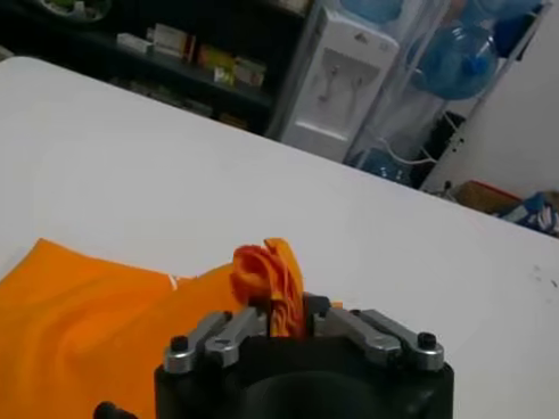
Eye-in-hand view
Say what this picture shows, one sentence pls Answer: A gripper holds a pinched bit of orange cloth over a white table, with a water dispenser and shelving in the background.
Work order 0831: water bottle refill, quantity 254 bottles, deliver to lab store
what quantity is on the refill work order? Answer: The work order lists 254 bottles.
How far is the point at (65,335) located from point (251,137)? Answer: 16 inches
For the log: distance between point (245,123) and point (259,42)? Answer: 15 inches
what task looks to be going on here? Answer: Picking up or folding orange cloth
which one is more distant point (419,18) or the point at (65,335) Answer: point (419,18)
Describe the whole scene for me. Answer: A gripper in the foreground is pinching a bunched-up piece of orange fabric, with the rest of it spread on a white tabletop. Behind the table there's a white water dispenser, a rack of large blue water bottles, and a dark shelf with small boxes on it.
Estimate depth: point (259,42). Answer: 69 inches
